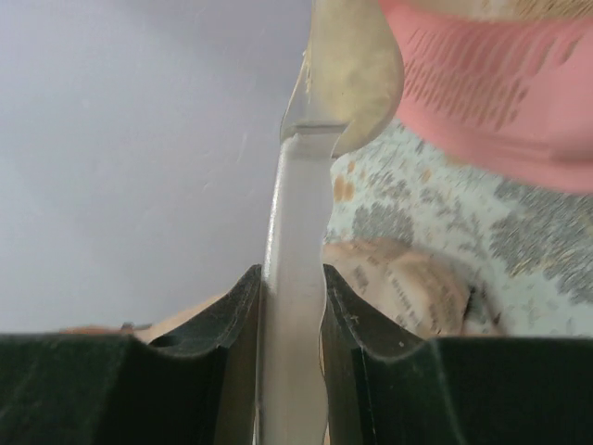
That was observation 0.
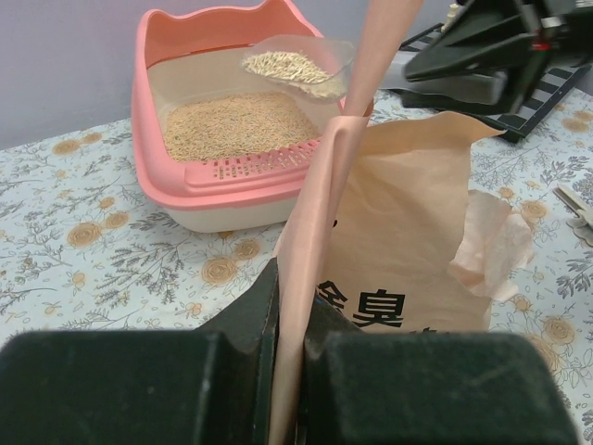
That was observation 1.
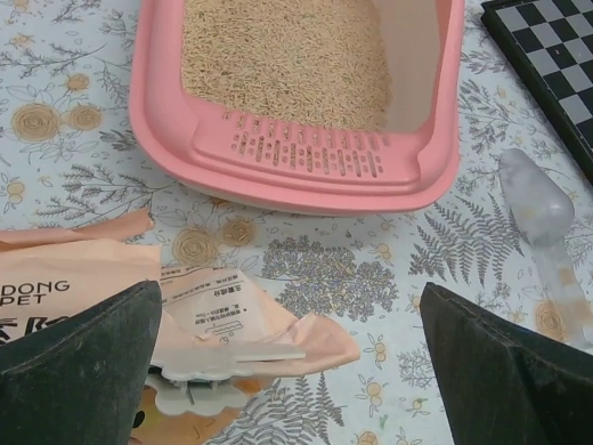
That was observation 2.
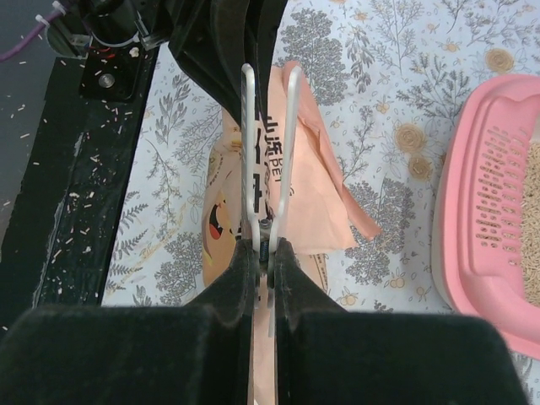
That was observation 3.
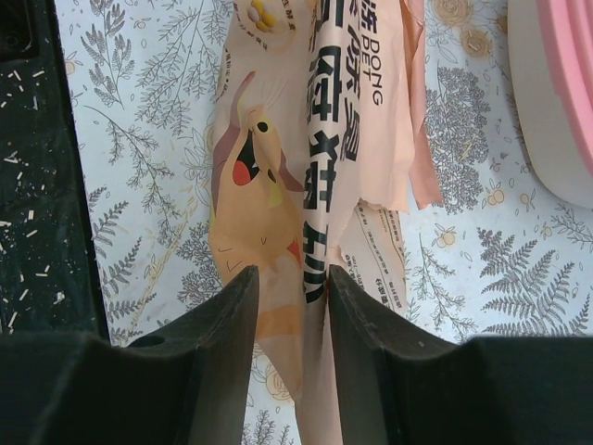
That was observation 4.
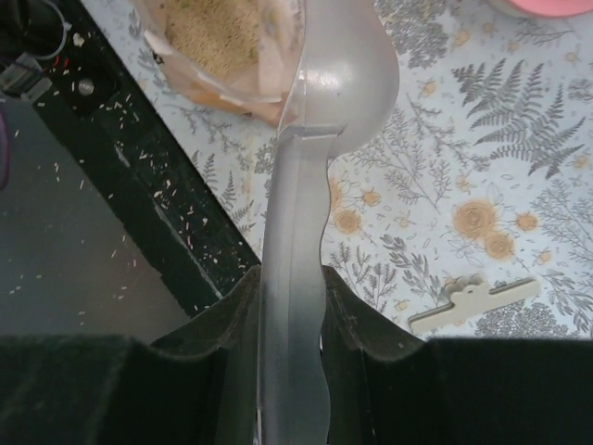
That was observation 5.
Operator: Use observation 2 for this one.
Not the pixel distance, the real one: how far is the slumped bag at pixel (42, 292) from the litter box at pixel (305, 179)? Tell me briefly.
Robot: Estimated: 7.5 inches.
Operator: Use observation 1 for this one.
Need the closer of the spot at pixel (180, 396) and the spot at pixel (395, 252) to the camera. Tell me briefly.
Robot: The spot at pixel (180, 396), I think.
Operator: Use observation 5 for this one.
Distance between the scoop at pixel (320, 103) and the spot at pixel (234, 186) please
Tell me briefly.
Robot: The distance is about 12.6 inches.
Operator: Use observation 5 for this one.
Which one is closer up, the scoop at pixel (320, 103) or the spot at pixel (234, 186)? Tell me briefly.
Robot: The scoop at pixel (320, 103) is the nearer one.
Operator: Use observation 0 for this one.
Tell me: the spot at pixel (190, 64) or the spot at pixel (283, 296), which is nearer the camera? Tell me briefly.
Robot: The spot at pixel (283, 296) is closer to the camera.
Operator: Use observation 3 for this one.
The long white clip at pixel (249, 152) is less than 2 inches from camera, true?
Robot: No
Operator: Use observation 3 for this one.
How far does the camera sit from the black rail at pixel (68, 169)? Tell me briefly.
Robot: About 15.5 inches.
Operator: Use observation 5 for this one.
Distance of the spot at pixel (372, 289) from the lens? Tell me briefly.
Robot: It's about 17.1 inches away.
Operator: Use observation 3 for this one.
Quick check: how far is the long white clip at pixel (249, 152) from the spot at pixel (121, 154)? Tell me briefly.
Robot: Estimated: 12.9 inches.
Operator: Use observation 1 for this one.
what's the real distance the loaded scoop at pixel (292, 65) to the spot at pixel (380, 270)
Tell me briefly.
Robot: I'd say 8.6 inches.
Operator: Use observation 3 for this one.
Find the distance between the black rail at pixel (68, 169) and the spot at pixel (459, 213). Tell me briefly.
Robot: About 16.9 inches, straight-line.
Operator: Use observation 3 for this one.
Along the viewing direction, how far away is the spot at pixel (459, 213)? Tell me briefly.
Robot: 11.9 inches or so.
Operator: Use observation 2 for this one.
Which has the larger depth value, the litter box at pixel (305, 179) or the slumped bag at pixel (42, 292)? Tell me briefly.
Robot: I think the litter box.
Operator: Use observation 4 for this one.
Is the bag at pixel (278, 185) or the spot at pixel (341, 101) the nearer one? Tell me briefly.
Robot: The spot at pixel (341, 101) is nearer the lens.
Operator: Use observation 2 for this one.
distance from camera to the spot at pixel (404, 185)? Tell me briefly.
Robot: About 14.1 inches from the camera.
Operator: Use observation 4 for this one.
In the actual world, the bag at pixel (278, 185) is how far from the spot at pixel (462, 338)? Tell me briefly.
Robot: Around 8.2 inches.
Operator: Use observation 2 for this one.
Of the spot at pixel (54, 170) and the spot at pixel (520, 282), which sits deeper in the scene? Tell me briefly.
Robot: Farther: the spot at pixel (520, 282)
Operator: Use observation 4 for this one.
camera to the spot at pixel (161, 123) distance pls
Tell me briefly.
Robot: Maybe 11.2 inches.
